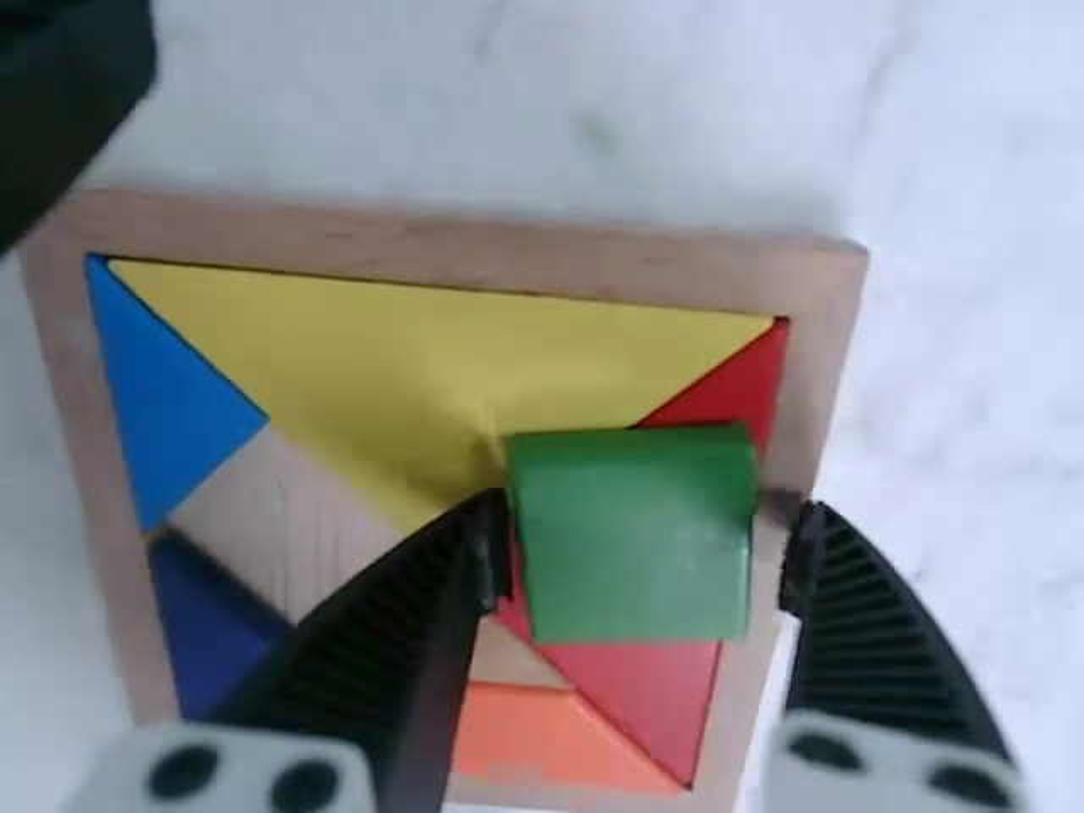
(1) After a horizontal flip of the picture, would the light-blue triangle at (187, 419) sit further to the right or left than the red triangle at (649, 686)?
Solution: Right.
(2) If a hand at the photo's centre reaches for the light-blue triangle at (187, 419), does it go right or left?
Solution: Left.
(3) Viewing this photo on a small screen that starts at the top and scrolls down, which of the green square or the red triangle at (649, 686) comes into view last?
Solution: The red triangle.
